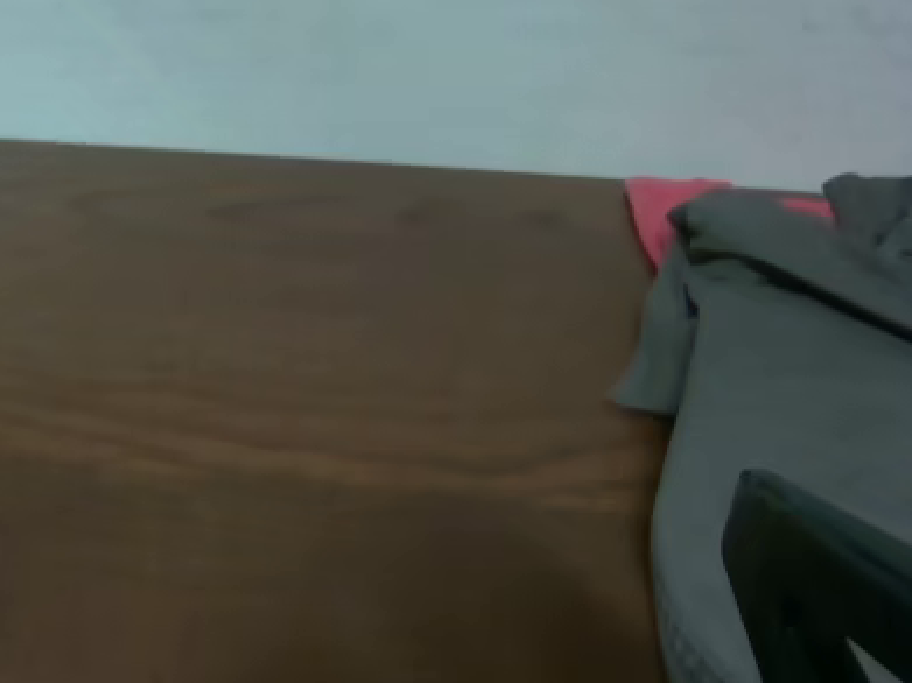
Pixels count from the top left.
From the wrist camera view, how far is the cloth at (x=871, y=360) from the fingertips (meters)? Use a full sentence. The straight-line distance between the gripper tips and the cloth at (x=871, y=360) is 0.332 meters.
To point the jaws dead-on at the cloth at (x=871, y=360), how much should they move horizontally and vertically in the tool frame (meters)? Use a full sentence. To line the gripper up with the cloth at (x=871, y=360) in its own frame, it should move 0.230 meters to the right and 0.107 meters down.
